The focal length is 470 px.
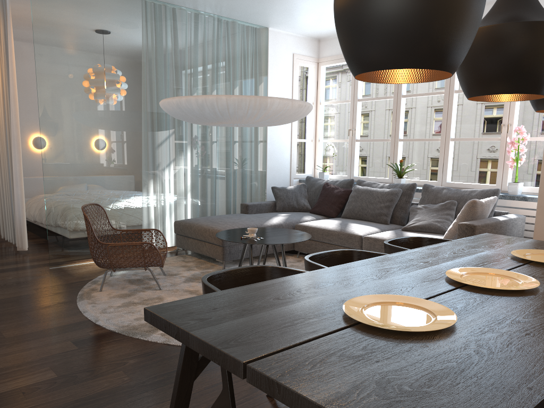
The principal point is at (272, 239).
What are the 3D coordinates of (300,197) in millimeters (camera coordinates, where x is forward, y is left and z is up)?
(6106, -369, 539)

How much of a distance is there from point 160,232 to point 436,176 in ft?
202

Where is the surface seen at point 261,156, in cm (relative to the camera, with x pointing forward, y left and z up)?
(635, 14, 111)

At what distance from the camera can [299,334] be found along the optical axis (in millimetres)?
1348

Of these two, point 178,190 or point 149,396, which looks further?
point 178,190

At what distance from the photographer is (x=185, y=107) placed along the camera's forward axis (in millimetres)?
4020

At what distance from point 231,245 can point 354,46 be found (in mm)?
3614

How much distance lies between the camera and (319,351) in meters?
1.23

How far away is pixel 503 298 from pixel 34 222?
592 centimetres

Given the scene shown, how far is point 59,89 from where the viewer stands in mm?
4560

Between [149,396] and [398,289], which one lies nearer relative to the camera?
[398,289]

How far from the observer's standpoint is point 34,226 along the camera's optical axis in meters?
6.62

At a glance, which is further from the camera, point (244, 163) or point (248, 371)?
point (244, 163)

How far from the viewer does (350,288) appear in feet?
5.95

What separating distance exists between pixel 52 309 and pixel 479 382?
3.25 metres

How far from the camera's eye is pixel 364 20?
121cm

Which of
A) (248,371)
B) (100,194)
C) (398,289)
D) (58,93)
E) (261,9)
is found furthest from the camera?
(261,9)

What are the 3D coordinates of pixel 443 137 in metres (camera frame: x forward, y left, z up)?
(5.47, -1.99, 1.18)

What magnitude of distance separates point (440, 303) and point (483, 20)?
1.05 m

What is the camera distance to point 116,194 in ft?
16.7

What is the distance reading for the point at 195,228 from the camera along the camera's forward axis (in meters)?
5.04

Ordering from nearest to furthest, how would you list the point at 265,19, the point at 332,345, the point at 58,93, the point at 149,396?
the point at 332,345 → the point at 149,396 → the point at 58,93 → the point at 265,19

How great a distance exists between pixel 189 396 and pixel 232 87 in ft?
16.0
